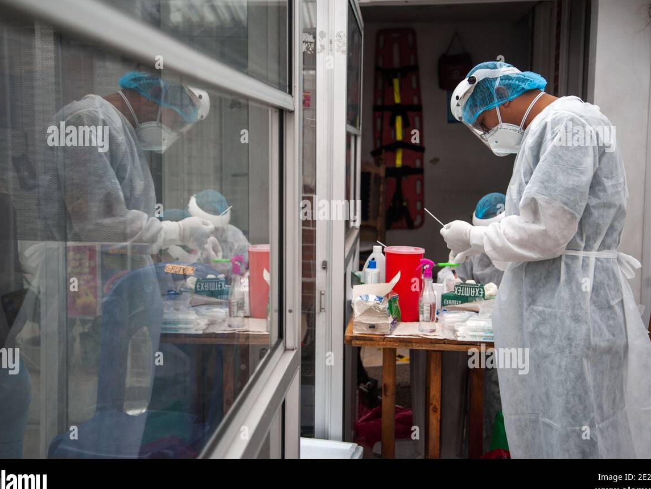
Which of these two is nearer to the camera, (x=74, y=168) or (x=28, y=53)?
(x=28, y=53)

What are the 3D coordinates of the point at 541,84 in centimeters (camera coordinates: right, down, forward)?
(78, -58, 203)

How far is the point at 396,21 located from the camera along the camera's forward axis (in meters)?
6.20

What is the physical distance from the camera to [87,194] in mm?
833

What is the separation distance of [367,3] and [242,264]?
10.3ft

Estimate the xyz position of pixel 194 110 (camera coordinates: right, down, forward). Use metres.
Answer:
(-0.22, -0.22, 0.93)

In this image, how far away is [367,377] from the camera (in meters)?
4.18

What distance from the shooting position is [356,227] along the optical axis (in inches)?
155

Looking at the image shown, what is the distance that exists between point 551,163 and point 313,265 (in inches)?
46.6

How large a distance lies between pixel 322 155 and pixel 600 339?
1.33 metres

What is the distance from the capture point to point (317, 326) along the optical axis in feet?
8.56

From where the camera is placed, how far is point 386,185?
6.34m

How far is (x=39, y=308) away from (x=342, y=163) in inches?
72.8

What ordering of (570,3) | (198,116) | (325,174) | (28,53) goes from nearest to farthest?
(28,53), (198,116), (325,174), (570,3)

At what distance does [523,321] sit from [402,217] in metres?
4.38

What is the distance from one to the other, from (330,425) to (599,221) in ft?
5.04

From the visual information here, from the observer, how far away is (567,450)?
5.98 ft

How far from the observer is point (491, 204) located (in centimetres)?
306

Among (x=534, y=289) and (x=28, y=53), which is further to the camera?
(x=534, y=289)

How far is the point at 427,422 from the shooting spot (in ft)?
8.64

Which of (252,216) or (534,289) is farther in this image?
(534,289)

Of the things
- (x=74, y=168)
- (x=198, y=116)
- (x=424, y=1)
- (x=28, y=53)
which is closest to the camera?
(x=28, y=53)

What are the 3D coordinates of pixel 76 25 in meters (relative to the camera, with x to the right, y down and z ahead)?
(-0.21, -0.19, 0.48)
